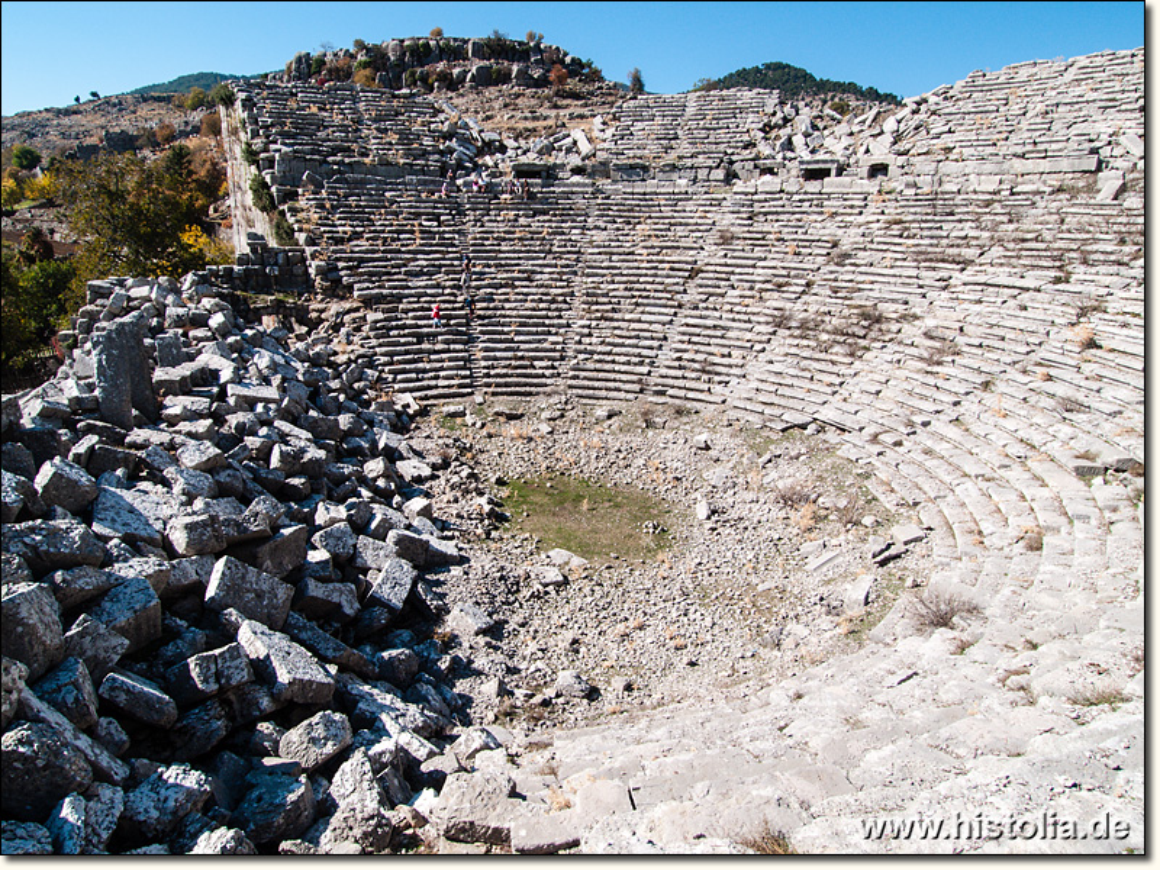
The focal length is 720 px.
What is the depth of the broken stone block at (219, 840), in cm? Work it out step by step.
Edges: (189, 850), (257, 850)
Physical size ~ 35.3 cm
Size in the image = 257 - 189 = 68 px
Depth = focal length * physical size / size in the image = 720 * 35.3 / 68 = 373.8 cm
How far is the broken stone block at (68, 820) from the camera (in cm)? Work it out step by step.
Edges: (71, 794), (69, 855)
Physical size ~ 30.4 cm
Size in the image = sqrt((71 - 69)**2 + (855 - 794)**2) = 61 px
Depth = focal length * physical size / size in the image = 720 * 30.4 / 61 = 358.8 cm
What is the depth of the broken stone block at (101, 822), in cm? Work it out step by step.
Edges: (103, 783), (103, 852)
Physical size ~ 35.9 cm
Size in the image = 852 - 783 = 69 px
Depth = focal length * physical size / size in the image = 720 * 35.9 / 69 = 374.6 cm
